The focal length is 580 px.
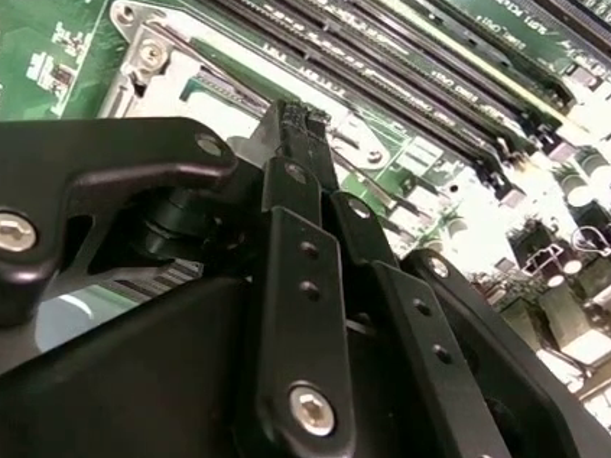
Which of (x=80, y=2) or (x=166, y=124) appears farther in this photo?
(x=80, y=2)

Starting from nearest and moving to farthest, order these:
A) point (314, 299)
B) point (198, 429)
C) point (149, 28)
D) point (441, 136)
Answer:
1. point (198, 429)
2. point (314, 299)
3. point (149, 28)
4. point (441, 136)

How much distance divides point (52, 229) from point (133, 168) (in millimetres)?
25

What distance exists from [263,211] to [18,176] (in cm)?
4.5

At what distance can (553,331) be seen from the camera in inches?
9.19

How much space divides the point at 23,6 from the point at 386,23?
113 mm

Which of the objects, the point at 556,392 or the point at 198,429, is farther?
the point at 556,392

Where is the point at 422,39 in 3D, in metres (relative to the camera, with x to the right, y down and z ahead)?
(0.035, -0.057, 0.179)

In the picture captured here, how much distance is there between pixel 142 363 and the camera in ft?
0.229

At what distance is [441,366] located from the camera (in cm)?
9.1

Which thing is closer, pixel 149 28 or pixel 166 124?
pixel 166 124

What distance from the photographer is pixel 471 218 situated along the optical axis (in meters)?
0.225

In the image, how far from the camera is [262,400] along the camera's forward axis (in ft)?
0.217

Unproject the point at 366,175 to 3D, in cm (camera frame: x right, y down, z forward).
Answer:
(2.2, -1.9, 21.2)

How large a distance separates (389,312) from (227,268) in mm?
33

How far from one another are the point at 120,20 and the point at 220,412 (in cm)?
14.4

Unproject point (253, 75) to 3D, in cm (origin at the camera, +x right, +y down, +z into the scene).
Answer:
(-1.7, -5.0, 18.7)

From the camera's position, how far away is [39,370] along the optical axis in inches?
2.43

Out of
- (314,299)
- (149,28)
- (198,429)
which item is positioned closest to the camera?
(198,429)

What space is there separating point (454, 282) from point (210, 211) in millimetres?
57

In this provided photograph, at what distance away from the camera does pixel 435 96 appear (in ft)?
0.627

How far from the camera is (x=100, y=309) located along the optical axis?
257 millimetres

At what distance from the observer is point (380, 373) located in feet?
0.307
